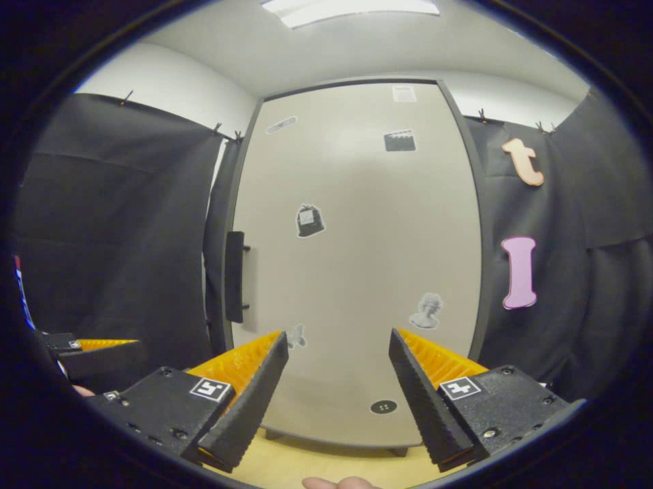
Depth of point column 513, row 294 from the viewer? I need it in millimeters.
~605 mm
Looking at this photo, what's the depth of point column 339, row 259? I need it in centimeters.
~27.8 cm
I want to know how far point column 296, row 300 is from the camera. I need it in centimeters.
~29.0 cm
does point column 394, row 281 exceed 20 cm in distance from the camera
Yes
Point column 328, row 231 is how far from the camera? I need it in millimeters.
~287 mm
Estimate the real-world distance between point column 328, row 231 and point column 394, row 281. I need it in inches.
~4.4 in
